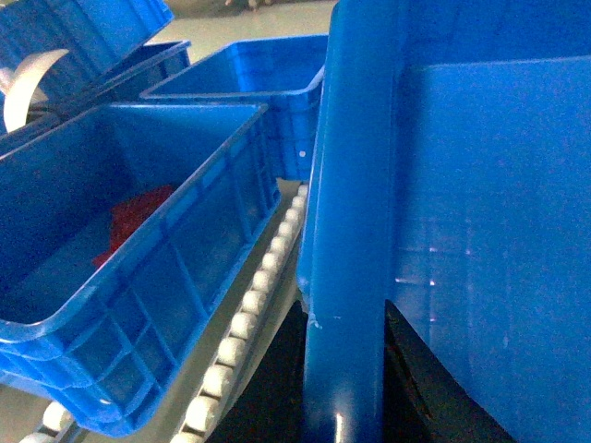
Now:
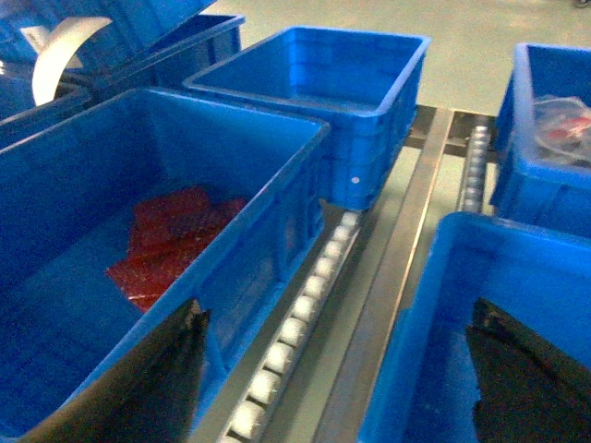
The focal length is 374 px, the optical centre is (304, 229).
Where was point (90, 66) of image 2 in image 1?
[55, 97]
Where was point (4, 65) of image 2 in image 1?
out of view
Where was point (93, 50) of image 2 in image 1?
[56, 82]
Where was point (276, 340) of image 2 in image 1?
[249, 289]
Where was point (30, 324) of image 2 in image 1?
[30, 314]
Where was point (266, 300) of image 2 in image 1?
[236, 258]
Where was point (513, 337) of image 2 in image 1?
on the gripper
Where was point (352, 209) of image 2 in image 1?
[305, 181]
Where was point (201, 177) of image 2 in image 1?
[169, 177]
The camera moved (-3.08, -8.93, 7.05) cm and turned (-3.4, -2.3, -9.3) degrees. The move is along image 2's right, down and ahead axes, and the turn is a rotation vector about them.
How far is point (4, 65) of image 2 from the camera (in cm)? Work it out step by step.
In image 1: out of view, so can't triangulate
Depth ~ 69.0 cm
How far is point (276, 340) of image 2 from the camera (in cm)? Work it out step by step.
In image 1: (249, 289)
Lens distortion: small
Without the rotation = (249, 289) rotated by (3.4, 2.3, 9.3) degrees = (257, 258)
Parallax in y = 258 - 340 = -82 px
Pixels from centre = 258 - 229 = 29 px
Depth = (focal length * move down - pixels from centre * move ahead) / parallax = (374 * (-8.93) - 29 * 7.05) / (-82) = (-3339.82 - 204.45) / (-82) = -3544.27 / (-82) = 43.2 cm
